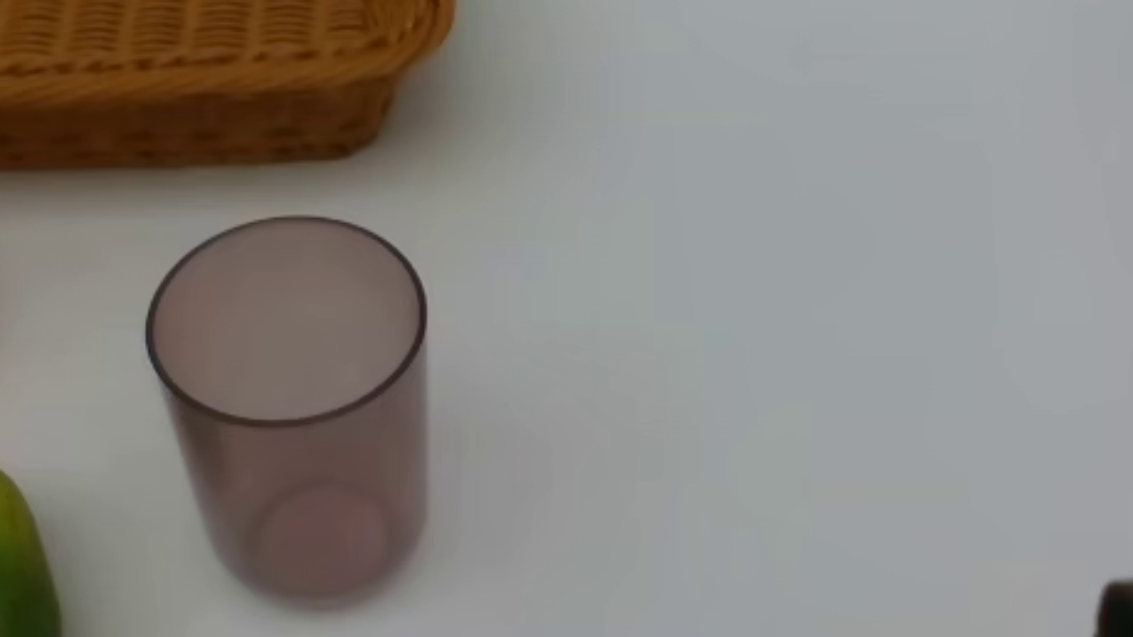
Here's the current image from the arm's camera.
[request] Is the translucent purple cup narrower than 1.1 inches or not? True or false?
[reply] False.
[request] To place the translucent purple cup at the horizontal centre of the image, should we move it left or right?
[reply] Right.
